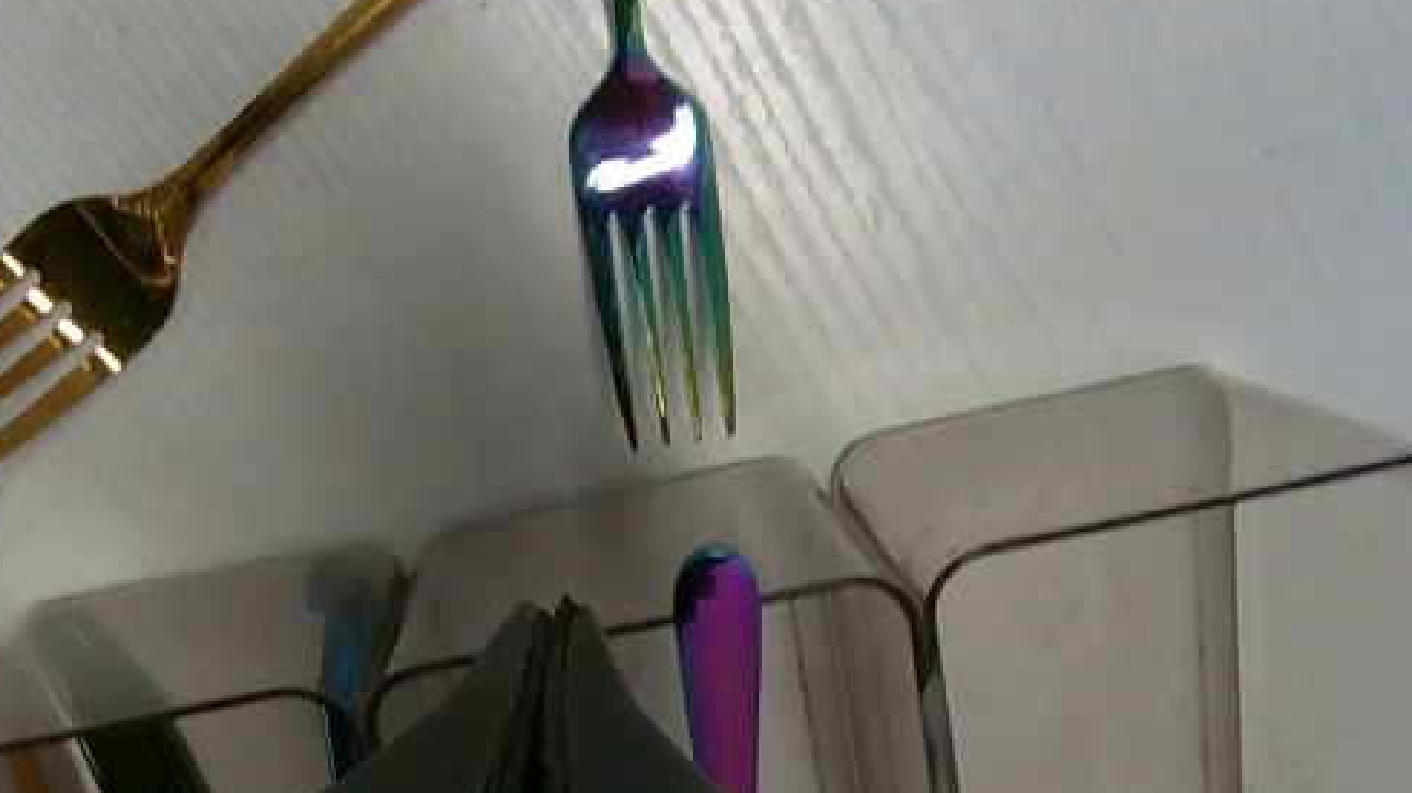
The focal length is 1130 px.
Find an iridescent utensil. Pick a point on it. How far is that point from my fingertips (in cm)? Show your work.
Where the fingertips would meet: at (554, 628), depth ~ 14.9 cm
Iridescent utensil: at (642, 168), depth ~ 18.9 cm
Ahead = object depth - fingertip depth = 18.9 - 14.9 = 4.0 cm
Right of the fingertips ~ 1.3 cm
Down from the fingertips ~ -7.3 cm
Total distance = sqrt(ahead**2 + right**2 + down**2) = sqrt(4.0**2 + 1.3**2 + (-7.3)**2) = 8.4 cm
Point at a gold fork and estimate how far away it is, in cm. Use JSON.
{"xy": [79, 285], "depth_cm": 19.1}
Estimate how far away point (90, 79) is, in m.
0.182
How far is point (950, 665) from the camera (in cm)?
22.3
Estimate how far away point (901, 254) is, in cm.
19.7
